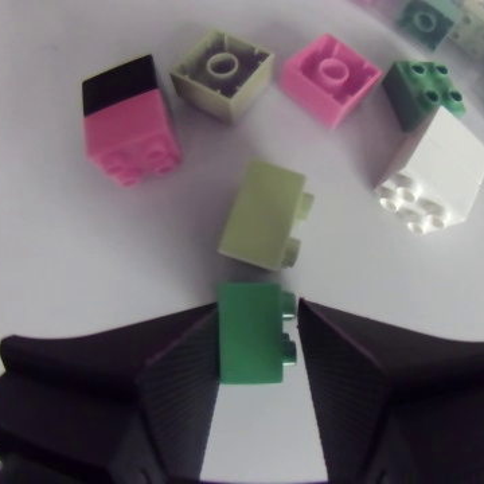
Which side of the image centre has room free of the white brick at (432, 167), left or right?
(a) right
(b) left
b
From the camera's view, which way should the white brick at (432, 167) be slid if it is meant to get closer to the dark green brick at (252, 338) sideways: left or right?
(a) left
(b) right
a
